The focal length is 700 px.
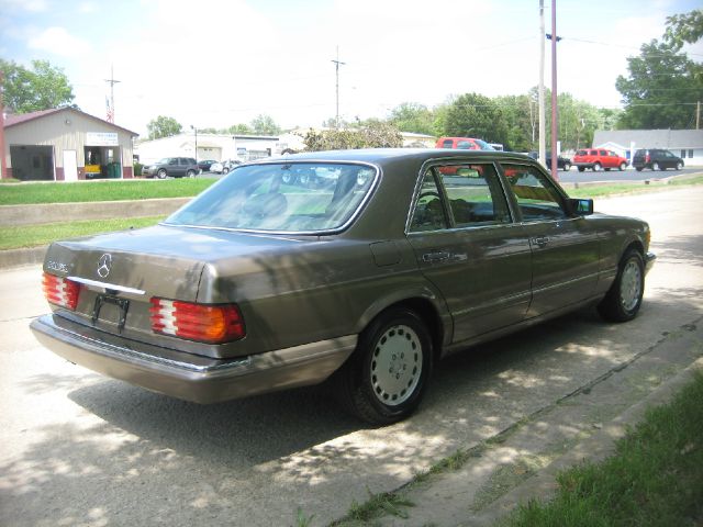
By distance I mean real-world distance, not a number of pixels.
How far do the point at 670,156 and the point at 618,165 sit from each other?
4688mm

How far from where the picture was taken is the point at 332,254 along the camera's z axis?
3.75 meters

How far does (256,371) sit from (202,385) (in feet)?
0.87

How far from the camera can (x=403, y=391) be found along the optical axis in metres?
4.20

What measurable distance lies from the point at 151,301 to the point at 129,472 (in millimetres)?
876

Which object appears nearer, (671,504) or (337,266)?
(671,504)

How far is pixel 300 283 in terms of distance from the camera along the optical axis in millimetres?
3564

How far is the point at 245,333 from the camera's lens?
3.37 meters

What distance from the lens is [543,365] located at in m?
5.39

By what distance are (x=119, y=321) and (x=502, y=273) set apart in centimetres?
251

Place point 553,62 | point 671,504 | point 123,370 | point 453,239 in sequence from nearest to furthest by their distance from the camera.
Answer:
1. point 671,504
2. point 123,370
3. point 453,239
4. point 553,62

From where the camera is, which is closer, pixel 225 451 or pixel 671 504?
pixel 671 504

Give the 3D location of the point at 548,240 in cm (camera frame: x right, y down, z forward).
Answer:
(148, -17, 529)

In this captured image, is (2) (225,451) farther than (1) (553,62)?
No

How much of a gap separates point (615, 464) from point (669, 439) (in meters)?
0.49

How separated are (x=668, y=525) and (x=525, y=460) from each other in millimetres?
951

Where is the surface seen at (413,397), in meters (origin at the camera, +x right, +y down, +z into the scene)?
(0.37, 0.81, 4.24)

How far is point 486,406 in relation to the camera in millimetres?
4520

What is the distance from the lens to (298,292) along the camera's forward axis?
140 inches

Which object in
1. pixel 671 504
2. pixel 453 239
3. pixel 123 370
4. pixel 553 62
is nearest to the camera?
pixel 671 504

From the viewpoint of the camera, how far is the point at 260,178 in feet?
15.5

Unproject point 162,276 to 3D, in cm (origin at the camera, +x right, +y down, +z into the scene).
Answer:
(-94, 6, 350)

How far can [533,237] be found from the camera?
513 centimetres
